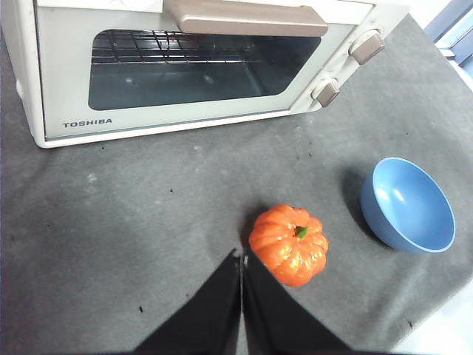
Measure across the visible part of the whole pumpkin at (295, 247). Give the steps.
Physical span ≈ 8.0 cm
Edge pixels: (266, 211), (317, 273)
Apparent span = √((317 - 266)² + (273 - 211)²) = 80 px
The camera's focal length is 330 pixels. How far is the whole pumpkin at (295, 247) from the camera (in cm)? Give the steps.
Distance from the camera = focal length × physical span / apparent span = 330 × 8.0 / 80 = 33.0 cm
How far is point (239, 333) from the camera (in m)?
0.32
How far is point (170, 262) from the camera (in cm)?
32.7
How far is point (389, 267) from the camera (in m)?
0.44
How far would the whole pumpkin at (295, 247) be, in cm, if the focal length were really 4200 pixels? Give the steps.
Distance from the camera = focal length × physical span / apparent span = 4200 × 8.0 / 80 = 420.0 cm
